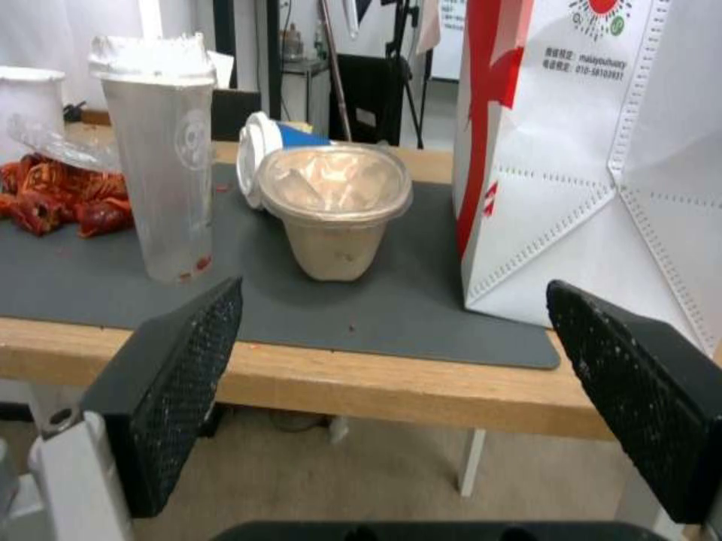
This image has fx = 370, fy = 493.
distant one of the point at (x=376, y=305), the point at (x=611, y=364) = The point at (x=376, y=305).
proximity winner the point at (x=150, y=261) vs the point at (x=43, y=105) = The point at (x=150, y=261).
deeper object, the point at (x=134, y=382) vs the point at (x=425, y=486) = The point at (x=425, y=486).
the point at (x=682, y=273) camera depth = 0.276m.
